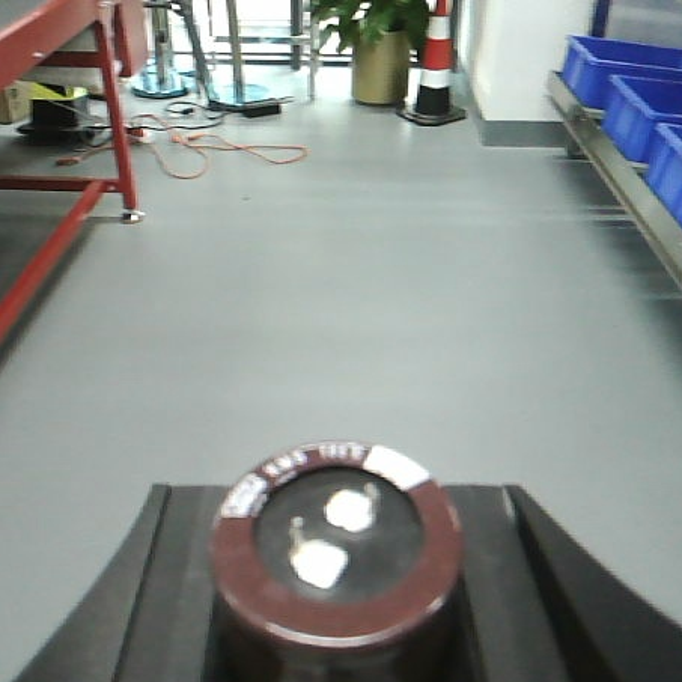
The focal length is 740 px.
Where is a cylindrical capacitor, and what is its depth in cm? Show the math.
Location: (337, 541)
Edge pixels: (216, 581), (455, 581)
Span in the image = 455 - 216 = 239 px
Physical span: about 2.9 cm
Depth = focal length * physical span / span in the image = 740 * 2.9 / 239 = 9.0 cm
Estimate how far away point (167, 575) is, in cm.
8.9
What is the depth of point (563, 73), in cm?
277.4
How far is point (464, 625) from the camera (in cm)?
10.0
